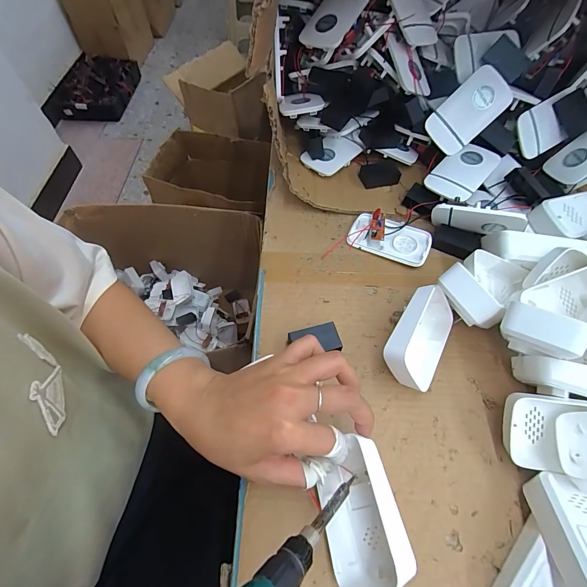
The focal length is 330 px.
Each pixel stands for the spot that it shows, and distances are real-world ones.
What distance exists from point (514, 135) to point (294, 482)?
0.485 meters

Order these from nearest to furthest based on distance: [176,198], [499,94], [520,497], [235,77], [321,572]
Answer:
[321,572]
[520,497]
[499,94]
[176,198]
[235,77]

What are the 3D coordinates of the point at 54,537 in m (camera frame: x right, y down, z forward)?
(-0.167, 0.170, 0.232)

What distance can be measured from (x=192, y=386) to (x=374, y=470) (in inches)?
5.88

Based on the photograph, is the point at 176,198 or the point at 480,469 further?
the point at 176,198

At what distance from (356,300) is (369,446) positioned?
0.162m

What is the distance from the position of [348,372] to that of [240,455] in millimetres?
95

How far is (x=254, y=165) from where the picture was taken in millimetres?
1207

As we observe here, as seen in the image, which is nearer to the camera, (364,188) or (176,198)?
(364,188)

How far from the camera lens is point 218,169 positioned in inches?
50.29

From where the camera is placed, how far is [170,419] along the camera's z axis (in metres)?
0.256

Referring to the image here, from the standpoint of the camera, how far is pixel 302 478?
249 mm

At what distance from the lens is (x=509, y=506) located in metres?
0.272

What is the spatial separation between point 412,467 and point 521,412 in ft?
0.357

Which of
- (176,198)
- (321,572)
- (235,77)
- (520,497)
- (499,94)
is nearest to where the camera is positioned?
(321,572)

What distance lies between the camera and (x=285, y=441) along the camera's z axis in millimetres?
213

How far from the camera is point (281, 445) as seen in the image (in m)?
0.213

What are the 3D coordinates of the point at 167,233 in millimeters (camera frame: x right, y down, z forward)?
(-394, -187, 1042)

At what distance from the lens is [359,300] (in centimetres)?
37.2

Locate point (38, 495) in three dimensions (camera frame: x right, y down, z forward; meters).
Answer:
(-0.161, 0.128, 0.211)

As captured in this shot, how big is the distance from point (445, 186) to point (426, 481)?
326 mm

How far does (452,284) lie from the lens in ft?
0.983

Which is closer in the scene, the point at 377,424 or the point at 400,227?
the point at 377,424
